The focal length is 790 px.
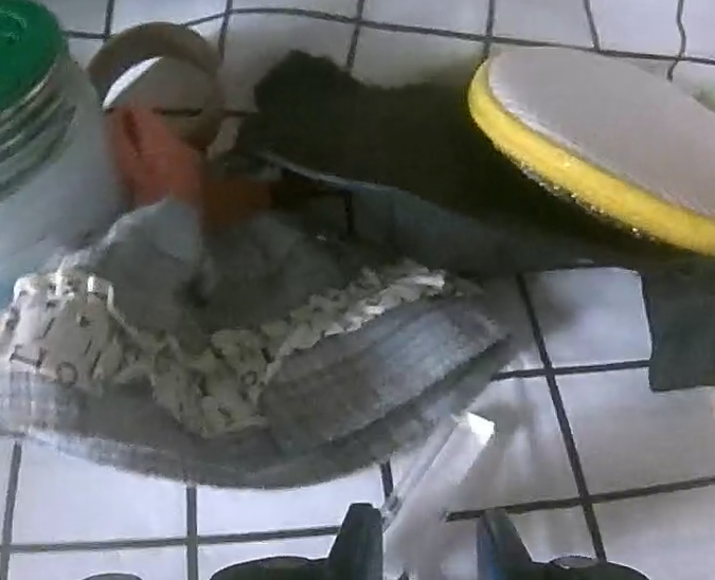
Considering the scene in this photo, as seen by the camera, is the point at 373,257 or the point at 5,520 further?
the point at 373,257

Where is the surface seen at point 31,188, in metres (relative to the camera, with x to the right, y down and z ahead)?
(-0.075, -0.024, 0.170)

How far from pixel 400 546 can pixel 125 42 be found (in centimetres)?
17.3

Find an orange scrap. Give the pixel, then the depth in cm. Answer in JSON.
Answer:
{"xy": [152, 158], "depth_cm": 19.7}

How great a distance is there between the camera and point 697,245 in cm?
20.3

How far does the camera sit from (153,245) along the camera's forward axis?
177 millimetres

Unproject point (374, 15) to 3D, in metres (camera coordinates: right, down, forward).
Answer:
(0.005, -0.097, 0.270)

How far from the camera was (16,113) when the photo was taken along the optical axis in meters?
0.16

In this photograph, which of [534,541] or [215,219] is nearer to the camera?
[534,541]

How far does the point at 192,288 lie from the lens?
184 millimetres

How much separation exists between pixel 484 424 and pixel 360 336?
0.121 ft

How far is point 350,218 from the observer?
22.3cm

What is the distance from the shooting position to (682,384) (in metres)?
0.19

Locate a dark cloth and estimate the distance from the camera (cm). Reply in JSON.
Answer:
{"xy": [411, 147], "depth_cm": 21.9}

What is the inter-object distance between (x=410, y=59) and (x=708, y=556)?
191 mm

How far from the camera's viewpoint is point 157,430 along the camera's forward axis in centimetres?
15.9

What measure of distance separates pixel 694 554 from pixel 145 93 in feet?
0.70

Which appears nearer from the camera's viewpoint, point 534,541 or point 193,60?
point 534,541

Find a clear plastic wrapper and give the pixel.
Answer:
[438,496]

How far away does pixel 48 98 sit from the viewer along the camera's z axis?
170 millimetres
